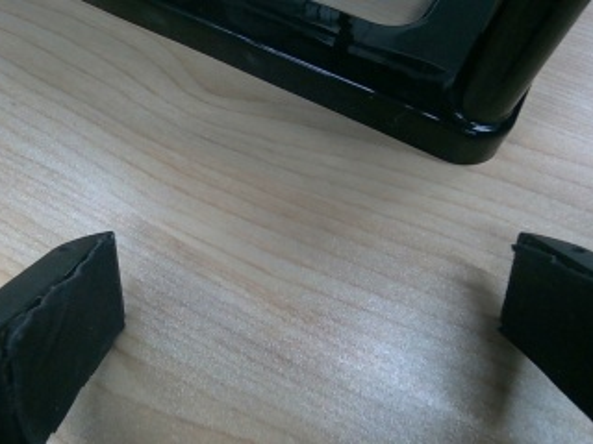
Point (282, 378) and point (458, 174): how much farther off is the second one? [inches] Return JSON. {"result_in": 1.0}
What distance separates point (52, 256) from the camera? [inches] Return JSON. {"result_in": 2.8}
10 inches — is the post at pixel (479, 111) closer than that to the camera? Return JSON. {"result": true}
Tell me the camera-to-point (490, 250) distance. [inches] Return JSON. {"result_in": 4.2}
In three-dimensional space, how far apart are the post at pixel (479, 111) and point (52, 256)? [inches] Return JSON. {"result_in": 4.1}
